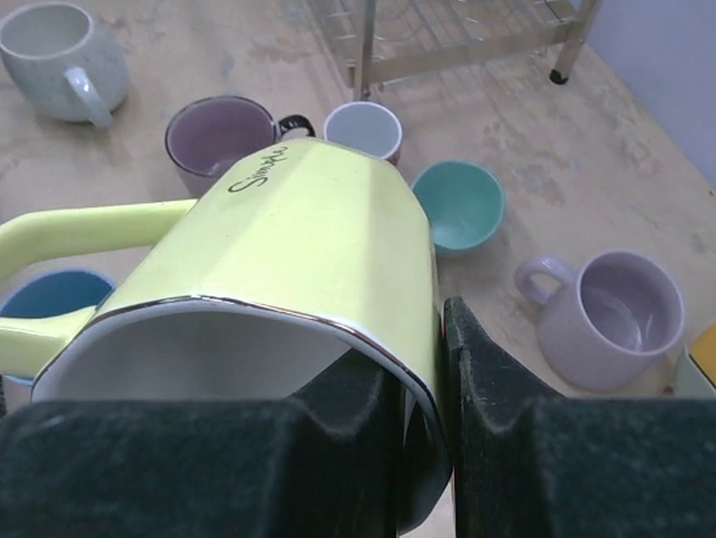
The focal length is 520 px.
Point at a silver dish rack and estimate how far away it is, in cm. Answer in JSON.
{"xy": [404, 7], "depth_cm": 67.3}
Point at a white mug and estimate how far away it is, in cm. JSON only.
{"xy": [61, 58], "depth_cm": 45.1}
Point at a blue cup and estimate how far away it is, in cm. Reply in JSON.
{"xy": [56, 294], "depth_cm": 34.9}
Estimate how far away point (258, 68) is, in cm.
59.1
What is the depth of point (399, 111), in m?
0.585
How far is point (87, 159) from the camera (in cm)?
50.5
